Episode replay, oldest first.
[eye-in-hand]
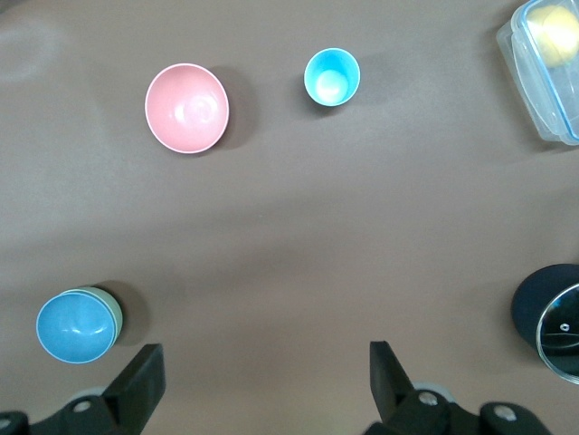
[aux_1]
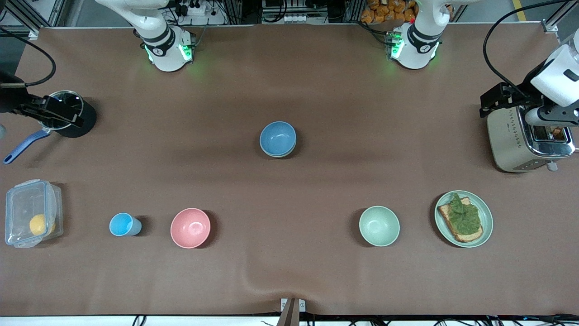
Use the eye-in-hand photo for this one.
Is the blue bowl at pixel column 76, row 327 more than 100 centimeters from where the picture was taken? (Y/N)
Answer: N
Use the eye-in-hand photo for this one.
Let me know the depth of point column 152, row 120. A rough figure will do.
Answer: about 57 centimeters
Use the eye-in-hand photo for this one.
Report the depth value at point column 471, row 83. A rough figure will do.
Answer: about 54 centimeters
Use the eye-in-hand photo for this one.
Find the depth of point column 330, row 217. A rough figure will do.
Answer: about 60 centimeters
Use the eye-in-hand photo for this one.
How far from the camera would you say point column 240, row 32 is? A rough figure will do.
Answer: about 56 centimeters
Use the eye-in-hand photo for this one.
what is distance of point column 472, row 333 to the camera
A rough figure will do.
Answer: about 62 centimeters
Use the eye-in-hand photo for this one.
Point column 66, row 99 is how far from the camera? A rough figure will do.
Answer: about 62 centimeters
